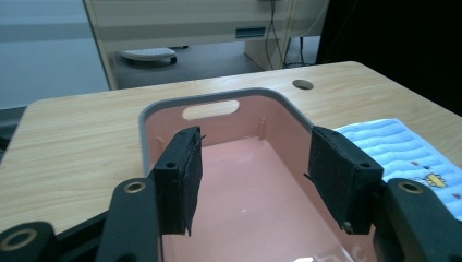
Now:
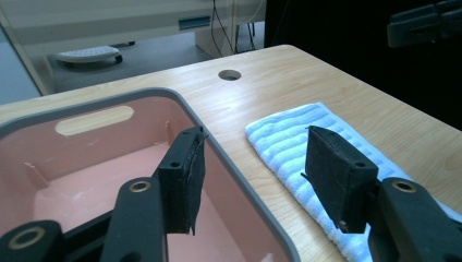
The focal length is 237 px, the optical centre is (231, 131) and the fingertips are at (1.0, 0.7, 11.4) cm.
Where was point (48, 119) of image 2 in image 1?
[180, 104]
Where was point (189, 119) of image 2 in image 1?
[293, 119]
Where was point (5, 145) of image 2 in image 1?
[151, 121]
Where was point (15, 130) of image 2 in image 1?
[159, 110]
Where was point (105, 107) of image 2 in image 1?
[220, 100]
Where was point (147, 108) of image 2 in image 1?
[251, 105]
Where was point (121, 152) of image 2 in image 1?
[219, 140]
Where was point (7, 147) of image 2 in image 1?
[151, 123]
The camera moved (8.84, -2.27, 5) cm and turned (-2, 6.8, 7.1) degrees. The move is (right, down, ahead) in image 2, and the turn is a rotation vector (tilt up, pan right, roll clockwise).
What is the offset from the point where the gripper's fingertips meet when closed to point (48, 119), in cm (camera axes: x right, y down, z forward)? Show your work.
Match in image 1: (180, 104)
Lens distortion: small
With the camera's turn undone = (180, 104) rotated by (2, -6.8, -7.1) degrees = (146, 103)
Shift in x = 146 - 48 = 98 px
Pixels from centre = 146 - 231 = -85 px
Depth = (focal length * move right - pixels from centre * move ahead) / shift = (237 * 8.84 - (-85) * 5) / 98 = (2095.08 - (-425)) / 98 = 2520.08 / 98 = 25.7 cm
Right of the camera ≈ -20.0 cm
Down from the camera ≈ -1.3 cm
Offset = (right, down, depth) - fingertips = (-20.0, -1.3, 25.7) - (1.0, 0.7, 11.4) = (-21.0, -2.0, 14.3) cm
Between the fingers? no
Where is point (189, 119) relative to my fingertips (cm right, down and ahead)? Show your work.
Match in image 1: (293, 119)
Lens distortion: small
With the camera's turn undone = (293, 119) rotated by (2, -6.8, -7.1) degrees = (262, 105)
Shift in x = 262 - 189 = 73 px
Pixels from centre = 262 - 231 = 31 px
Depth = (focal length * move right - pixels from centre * move ahead) / shift = (237 * 8.84 - 31 * 5) / 73 = (2095.08 - 155) / 73 = 1940.08 / 73 = 26.6 cm
Right of the camera = (x - centre x) * depth / focal length = (189 - 231) * 26.6 / 237 = -4.7 cm
Down from the camera = (y - centre y) * depth / focal length = (119 - 131) * 26.6 / 237 = -1.3 cm
Offset = (right, down, depth) - fingertips = (-4.7, -1.3, 26.6) - (1.0, 0.7, 11.4) = (-5.7, -2.0, 15.2) cm
Between the fingers? no
